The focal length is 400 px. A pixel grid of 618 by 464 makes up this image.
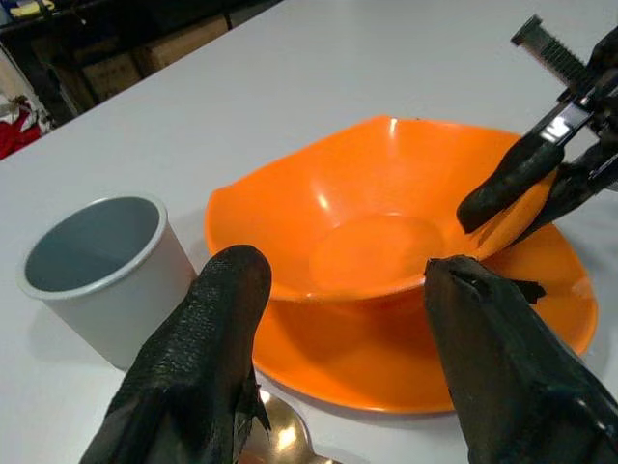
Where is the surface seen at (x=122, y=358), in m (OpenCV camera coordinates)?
(-0.118, 0.077, 0.245)

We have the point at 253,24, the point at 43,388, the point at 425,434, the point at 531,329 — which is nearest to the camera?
the point at 531,329

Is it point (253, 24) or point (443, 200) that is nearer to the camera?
point (443, 200)

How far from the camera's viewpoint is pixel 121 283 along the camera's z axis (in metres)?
0.205

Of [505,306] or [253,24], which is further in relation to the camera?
[253,24]

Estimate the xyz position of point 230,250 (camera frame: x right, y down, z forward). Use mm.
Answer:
(-18, 4, 88)

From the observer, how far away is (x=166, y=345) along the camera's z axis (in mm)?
62

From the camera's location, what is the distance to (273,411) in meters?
0.214

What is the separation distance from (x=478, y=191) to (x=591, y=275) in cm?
10.3

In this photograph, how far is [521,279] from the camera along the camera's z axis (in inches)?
9.45

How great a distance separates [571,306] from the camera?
21.5cm

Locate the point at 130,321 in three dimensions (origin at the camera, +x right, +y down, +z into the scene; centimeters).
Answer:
(-10.2, 4.9, 22.2)

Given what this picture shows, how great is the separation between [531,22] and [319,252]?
18.2 centimetres

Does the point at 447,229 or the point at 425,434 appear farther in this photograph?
the point at 447,229

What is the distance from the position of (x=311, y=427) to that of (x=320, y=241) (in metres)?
0.129

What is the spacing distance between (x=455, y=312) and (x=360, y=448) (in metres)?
0.147

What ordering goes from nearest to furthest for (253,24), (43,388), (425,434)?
(425,434)
(43,388)
(253,24)

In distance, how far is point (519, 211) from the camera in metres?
0.190

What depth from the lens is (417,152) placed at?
29.5 centimetres

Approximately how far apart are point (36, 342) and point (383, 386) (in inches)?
9.85

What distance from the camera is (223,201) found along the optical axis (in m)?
0.267

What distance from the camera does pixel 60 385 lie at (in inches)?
10.12

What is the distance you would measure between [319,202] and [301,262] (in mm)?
53
